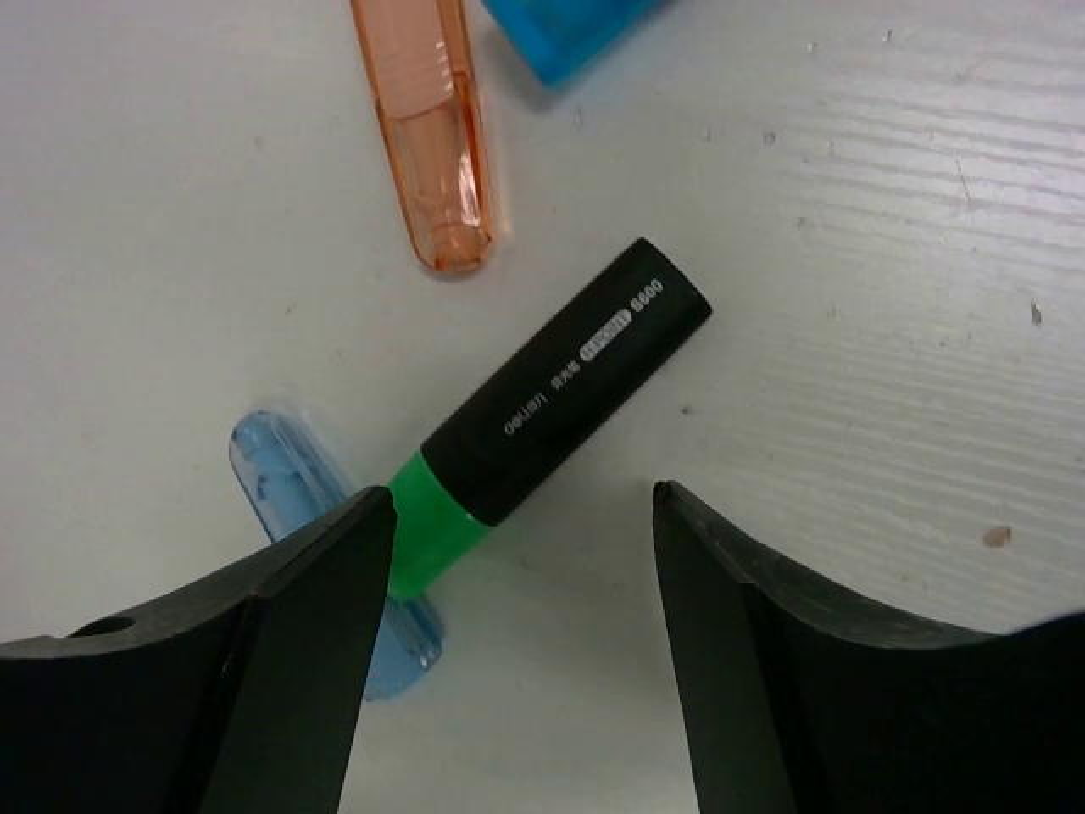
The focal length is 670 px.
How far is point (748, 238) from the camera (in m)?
0.149
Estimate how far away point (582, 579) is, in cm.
17.0
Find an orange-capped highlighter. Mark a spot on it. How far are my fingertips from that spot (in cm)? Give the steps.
Where the fingertips would meet: at (522, 498), depth: about 14.9 cm
Orange-capped highlighter: at (416, 50), depth: about 15.3 cm
Forward = object depth - fingertip depth = 15.3 - 14.9 = 0.4 cm
Right of the fingertips: about -2.5 cm
Down from the fingertips: about -10.2 cm
Distance = sqrt(forward^2 + right^2 + down^2) = sqrt(0.4^2 + (-2.5)^2 + (-10.2)^2) = 10.5 cm
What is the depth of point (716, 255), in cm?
15.2
